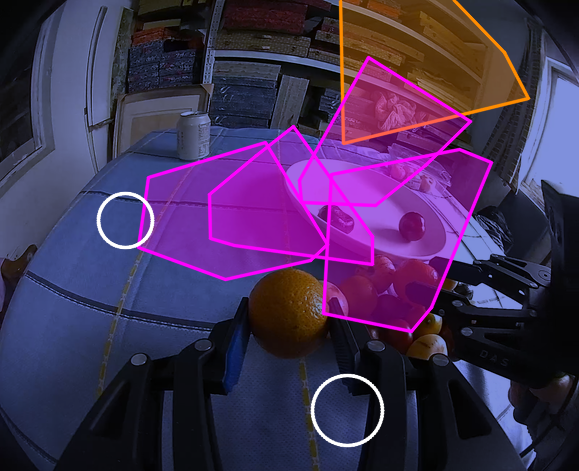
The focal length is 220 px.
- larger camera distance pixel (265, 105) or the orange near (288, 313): Pixel (265, 105)
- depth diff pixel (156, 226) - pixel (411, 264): 5.7 centimeters
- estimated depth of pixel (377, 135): 129.0 centimeters
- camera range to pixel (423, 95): 99.3 centimeters
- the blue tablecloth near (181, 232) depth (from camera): 22.9 centimeters
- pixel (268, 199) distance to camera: 30.7 centimeters
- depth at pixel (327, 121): 120.1 centimeters
